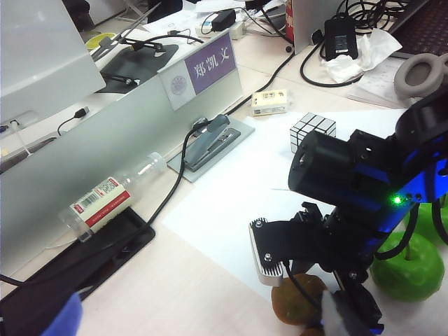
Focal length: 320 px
The side of the gripper that the apple at pixel column 409, row 276 is on is the right.
The forward distance from the fingertips along the approach axis to the apple at pixel column 409, row 276 is 7.5 in.
